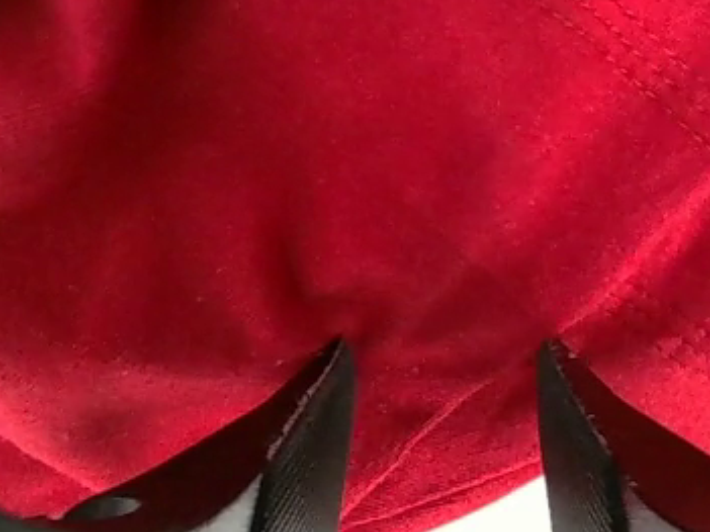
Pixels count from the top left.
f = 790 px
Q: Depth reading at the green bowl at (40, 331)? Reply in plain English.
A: I'd need a view that shows the green bowl, and this one doesn't.
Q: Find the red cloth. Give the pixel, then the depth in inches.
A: (464, 71), 4.5 inches
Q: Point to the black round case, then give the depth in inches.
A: The camera can't see the black round case from here.
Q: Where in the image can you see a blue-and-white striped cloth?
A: There isn't a blue-and-white striped cloth in this view.
